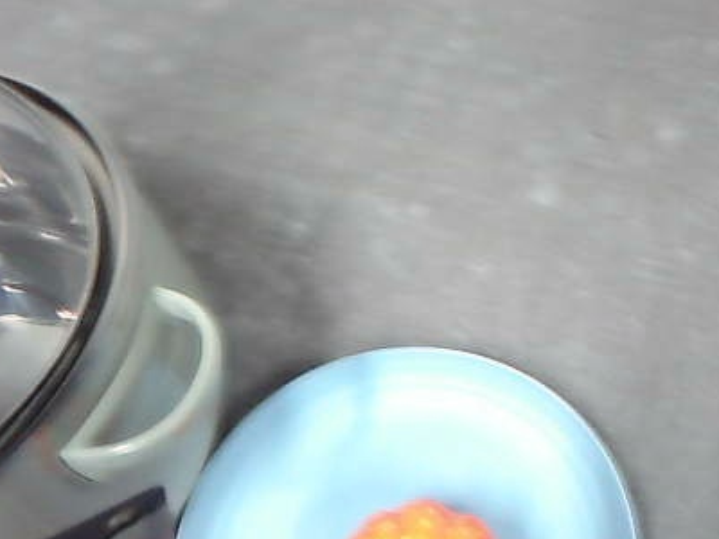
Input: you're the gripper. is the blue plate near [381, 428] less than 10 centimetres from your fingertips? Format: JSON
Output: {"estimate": false}
